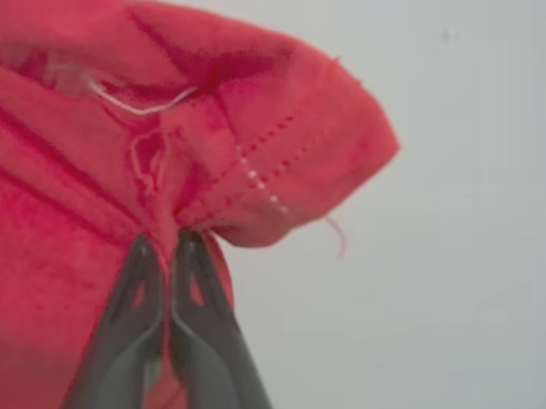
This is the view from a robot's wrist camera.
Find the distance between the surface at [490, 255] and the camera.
44.8 cm
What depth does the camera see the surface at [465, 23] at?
35.5 cm
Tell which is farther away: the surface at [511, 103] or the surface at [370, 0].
The surface at [511, 103]
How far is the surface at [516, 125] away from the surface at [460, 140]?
4.0 cm
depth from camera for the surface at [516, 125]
40.0 cm
